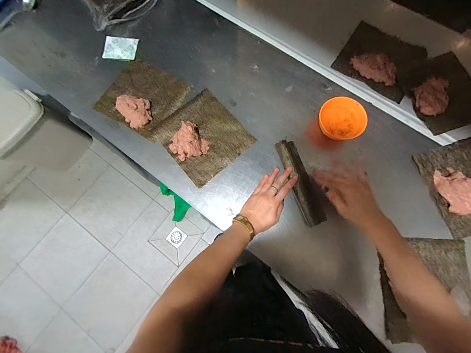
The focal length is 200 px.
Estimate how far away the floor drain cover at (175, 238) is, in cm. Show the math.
Edge pixels: (182, 231), (170, 244)
Actual size ≈ 10.8 cm
Apparent size = √((182 - 170)² + (244 - 231)²) = 18 px
Depth = focal length · actual size / apparent size = 200 · 10.8 / 18 = 120.0 cm
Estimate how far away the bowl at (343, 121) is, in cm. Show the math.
Edge pixels: (318, 118), (368, 118)
Actual size ≈ 12.0 cm
Apparent size = 368 - 318 = 50 px
Depth = focal length · actual size / apparent size = 200 · 12.0 / 50 = 48.0 cm
